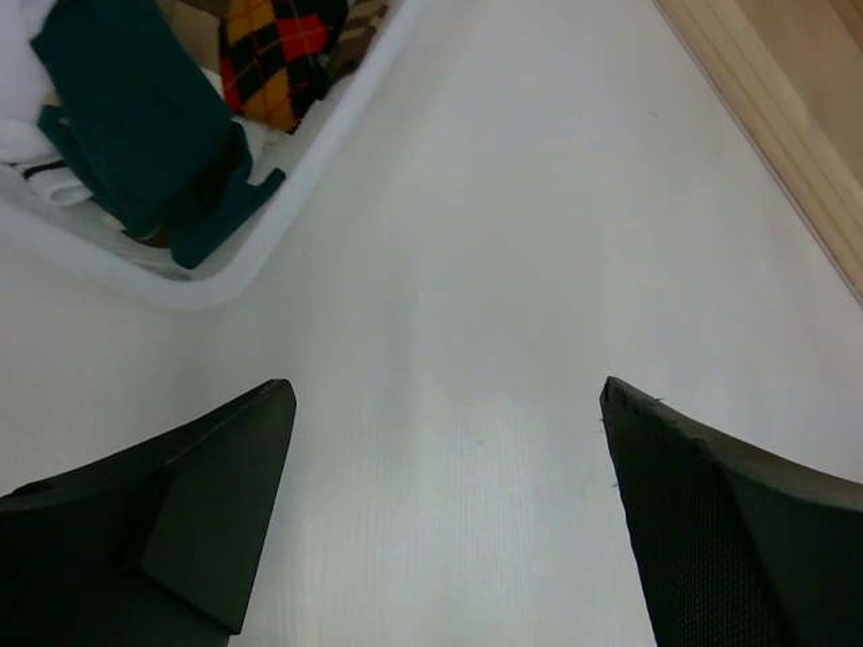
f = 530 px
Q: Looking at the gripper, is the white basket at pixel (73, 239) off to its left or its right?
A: For the white basket at pixel (73, 239), it's left.
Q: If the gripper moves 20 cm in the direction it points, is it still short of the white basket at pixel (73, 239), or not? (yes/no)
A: No.
